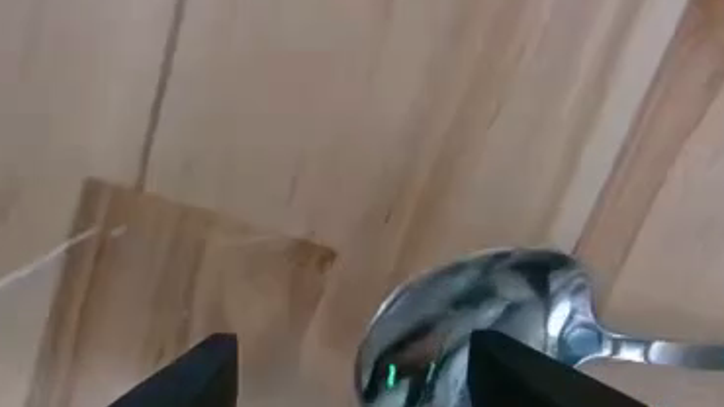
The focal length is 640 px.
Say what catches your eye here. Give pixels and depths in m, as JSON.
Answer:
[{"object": "metal spoon", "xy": [468, 364], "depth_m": 0.110}]

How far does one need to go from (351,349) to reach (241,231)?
31 millimetres

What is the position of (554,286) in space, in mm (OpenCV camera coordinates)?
(36, 16, 122)

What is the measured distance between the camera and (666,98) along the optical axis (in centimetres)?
12.2

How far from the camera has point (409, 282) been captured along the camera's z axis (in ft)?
0.381

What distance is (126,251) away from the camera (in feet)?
0.330

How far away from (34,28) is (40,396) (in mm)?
60

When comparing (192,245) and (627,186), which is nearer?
(192,245)

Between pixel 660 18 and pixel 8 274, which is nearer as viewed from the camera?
pixel 8 274

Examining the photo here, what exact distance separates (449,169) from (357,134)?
0.018 m

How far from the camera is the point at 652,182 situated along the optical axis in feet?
0.411

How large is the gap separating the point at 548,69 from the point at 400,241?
0.128ft

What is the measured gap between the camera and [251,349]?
4.35 inches

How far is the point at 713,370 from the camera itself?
140 millimetres

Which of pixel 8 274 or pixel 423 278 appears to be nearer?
pixel 8 274

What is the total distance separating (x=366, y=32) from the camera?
0.341ft

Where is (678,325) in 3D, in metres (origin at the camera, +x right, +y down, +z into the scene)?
(0.065, 0.026, 0.135)

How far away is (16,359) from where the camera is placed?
99 mm
